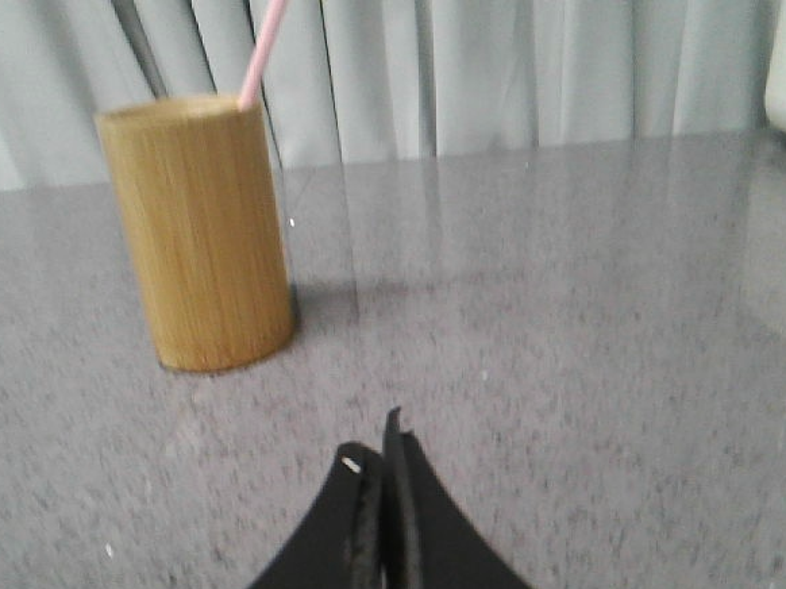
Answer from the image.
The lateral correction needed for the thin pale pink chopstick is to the left.
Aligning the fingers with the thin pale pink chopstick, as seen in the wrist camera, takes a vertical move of 77 mm up.
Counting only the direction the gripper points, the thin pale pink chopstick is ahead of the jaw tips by 255 mm.
